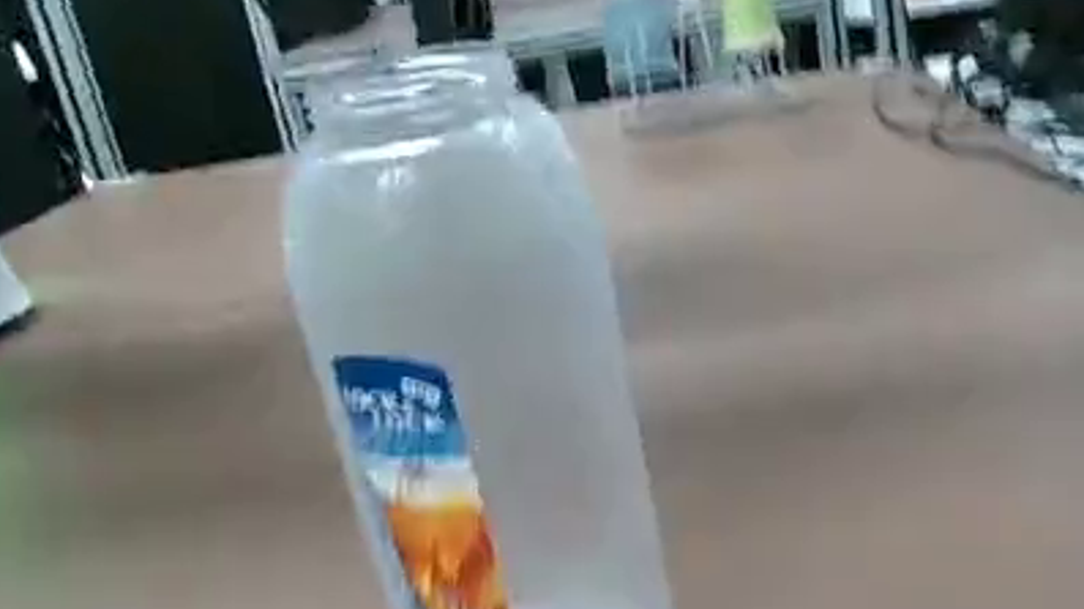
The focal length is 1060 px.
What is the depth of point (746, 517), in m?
0.487
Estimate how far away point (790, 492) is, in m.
0.502
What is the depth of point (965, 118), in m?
1.127
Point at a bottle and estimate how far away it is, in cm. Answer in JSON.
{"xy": [443, 241], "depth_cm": 26.6}
